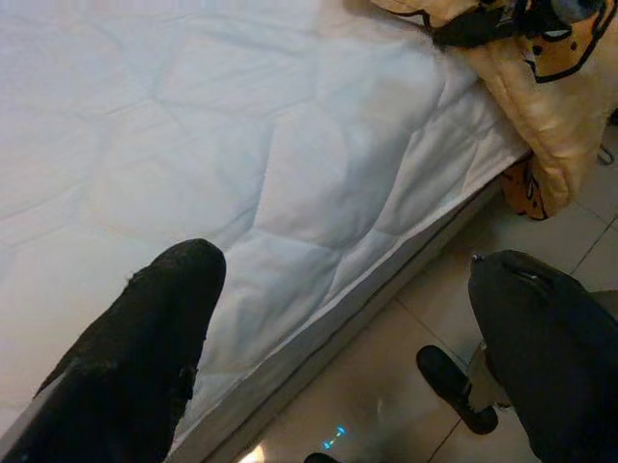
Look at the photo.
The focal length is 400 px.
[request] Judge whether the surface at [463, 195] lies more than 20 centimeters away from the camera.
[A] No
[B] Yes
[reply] [B] Yes
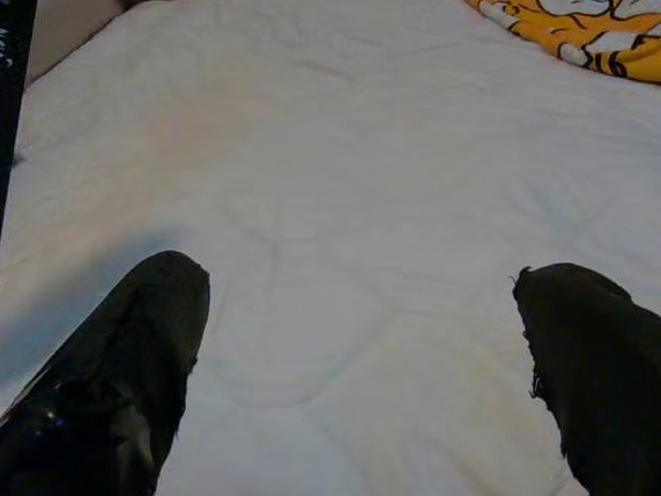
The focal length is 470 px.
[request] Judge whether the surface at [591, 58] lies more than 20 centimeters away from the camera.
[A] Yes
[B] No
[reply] [A] Yes
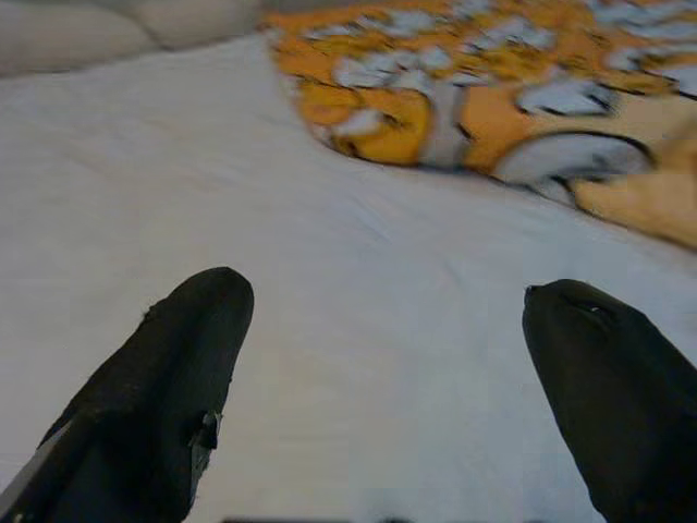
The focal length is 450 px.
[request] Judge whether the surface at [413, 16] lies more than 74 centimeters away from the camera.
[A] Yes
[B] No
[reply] [A] Yes
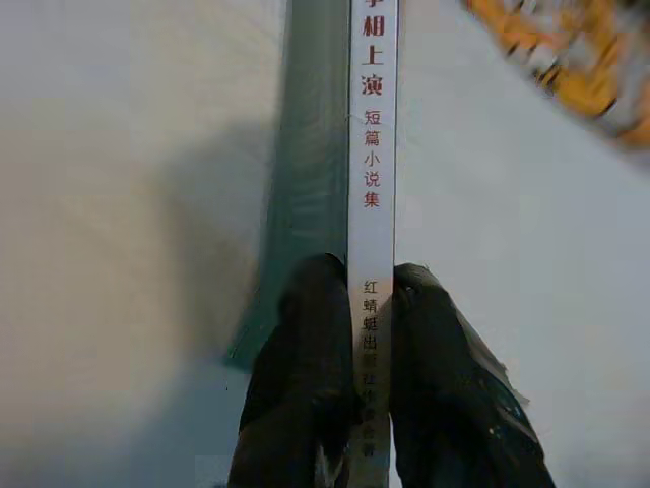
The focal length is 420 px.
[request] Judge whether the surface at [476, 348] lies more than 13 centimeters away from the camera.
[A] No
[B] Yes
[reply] [A] No
